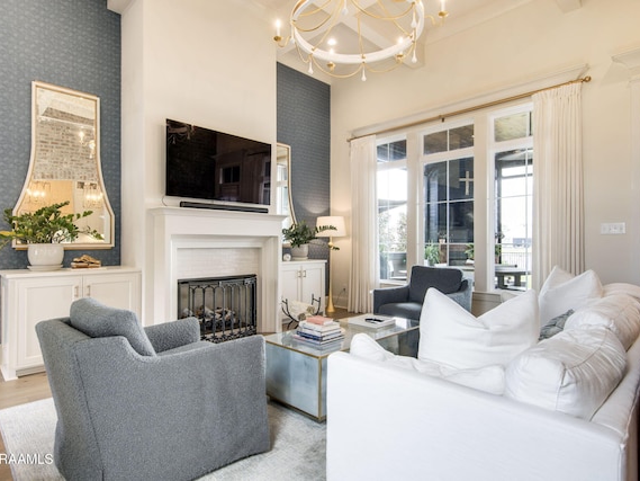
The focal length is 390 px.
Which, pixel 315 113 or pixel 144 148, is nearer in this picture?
pixel 144 148

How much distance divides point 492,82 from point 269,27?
2.67 meters

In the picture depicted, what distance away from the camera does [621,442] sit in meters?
0.85

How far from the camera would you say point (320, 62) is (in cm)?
575

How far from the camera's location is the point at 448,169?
16.7ft

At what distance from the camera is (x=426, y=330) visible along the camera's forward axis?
151 centimetres

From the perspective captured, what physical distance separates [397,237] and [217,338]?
2.89 metres

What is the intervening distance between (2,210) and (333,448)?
11.3 ft

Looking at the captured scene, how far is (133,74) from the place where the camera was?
378 centimetres

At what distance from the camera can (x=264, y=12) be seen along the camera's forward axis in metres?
4.52

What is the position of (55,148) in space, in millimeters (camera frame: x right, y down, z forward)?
(-2417, -843, 3560)

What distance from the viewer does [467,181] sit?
487cm

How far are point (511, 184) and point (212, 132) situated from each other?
3369 mm

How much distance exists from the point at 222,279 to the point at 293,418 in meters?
2.10

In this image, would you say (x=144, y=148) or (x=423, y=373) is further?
(x=144, y=148)

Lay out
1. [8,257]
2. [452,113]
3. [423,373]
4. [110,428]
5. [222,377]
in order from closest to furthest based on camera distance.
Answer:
[423,373], [110,428], [222,377], [8,257], [452,113]

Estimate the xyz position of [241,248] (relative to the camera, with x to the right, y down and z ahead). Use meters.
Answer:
(-0.89, 0.09, 4.44)

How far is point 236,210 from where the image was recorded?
163 inches

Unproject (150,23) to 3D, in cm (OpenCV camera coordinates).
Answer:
(-159, -203, 365)

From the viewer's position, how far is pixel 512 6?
173 inches

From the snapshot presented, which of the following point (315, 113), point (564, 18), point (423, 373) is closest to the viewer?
point (423, 373)

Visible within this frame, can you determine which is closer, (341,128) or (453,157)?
(453,157)

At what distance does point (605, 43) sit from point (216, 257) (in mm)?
4389
